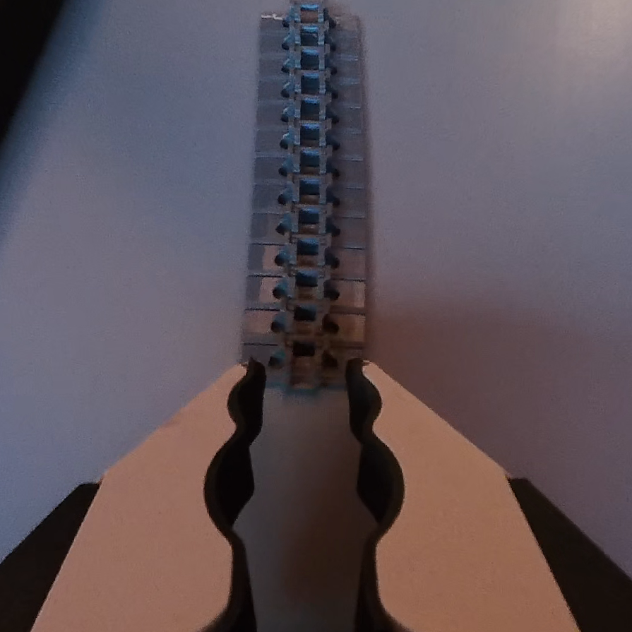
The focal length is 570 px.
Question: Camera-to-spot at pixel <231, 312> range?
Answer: 18.1 cm

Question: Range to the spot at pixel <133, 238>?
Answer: 19.4 cm

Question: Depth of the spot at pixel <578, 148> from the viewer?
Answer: 22.2 cm

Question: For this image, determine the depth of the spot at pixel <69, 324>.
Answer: 17.7 cm

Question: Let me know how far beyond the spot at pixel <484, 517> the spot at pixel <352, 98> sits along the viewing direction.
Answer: 14.5 cm

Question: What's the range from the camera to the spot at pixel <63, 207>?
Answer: 19.9 cm

